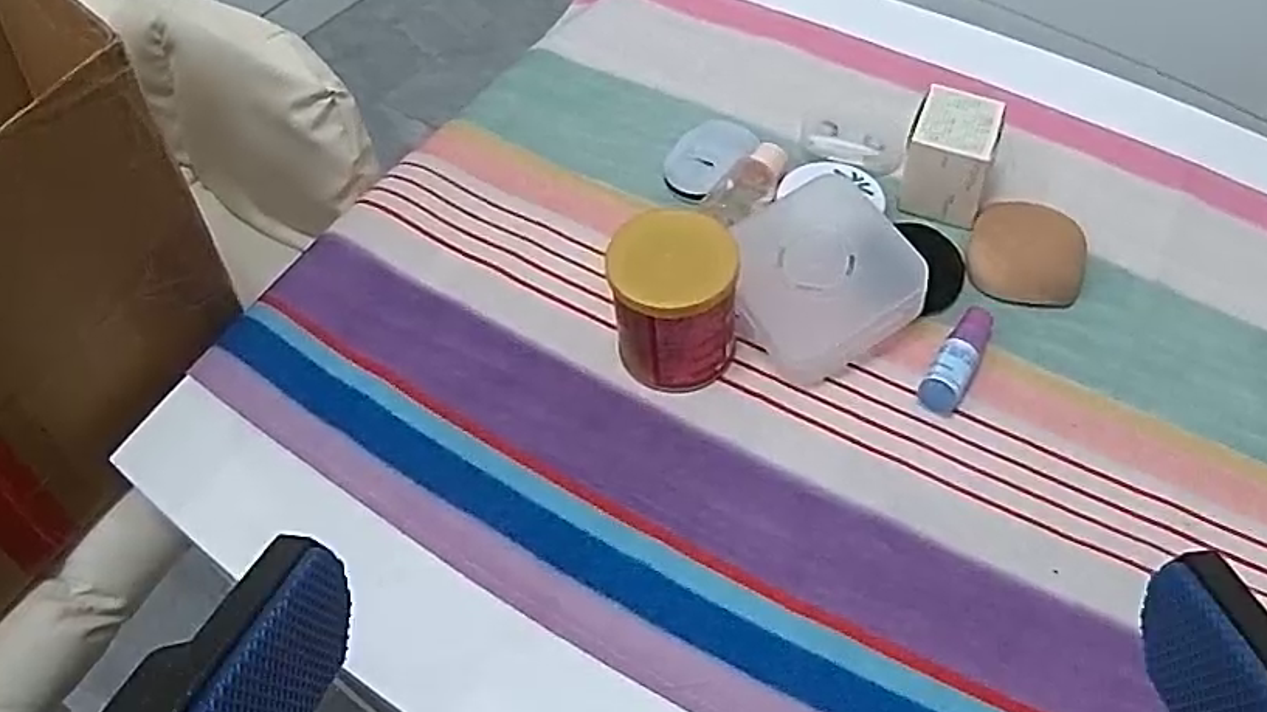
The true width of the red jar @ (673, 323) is 4.9 centimeters.
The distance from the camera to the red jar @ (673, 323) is 38.9 centimeters.
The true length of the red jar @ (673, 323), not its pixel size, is 7.9 centimeters.
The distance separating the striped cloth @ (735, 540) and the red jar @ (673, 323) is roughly 9.2 centimeters.
